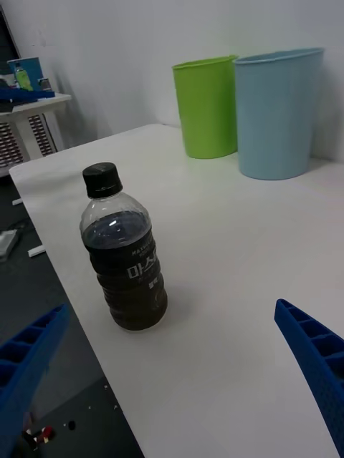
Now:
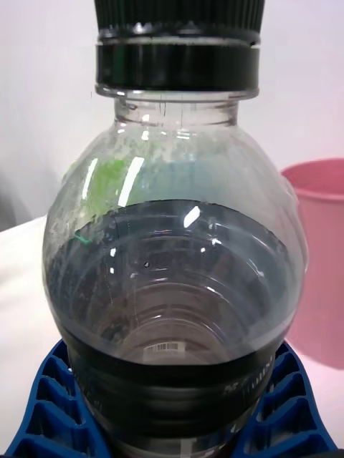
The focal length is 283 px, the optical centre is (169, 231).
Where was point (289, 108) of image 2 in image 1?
out of view
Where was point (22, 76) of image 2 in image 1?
out of view
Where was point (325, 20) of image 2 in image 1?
out of view
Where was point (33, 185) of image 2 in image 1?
[121, 102]
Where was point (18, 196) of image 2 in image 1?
[106, 115]
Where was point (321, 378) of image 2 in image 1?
out of view
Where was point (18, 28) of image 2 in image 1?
out of view
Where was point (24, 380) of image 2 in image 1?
hidden
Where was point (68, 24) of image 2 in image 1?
out of view
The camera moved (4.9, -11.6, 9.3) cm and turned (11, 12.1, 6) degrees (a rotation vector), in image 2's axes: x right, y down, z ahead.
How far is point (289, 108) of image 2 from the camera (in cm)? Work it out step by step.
Same point in image 1: out of view, so can't triangulate
Depth ~ 43.5 cm
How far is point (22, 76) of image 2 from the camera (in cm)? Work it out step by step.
Same point in image 1: out of view, so can't triangulate
Depth ~ 97.1 cm
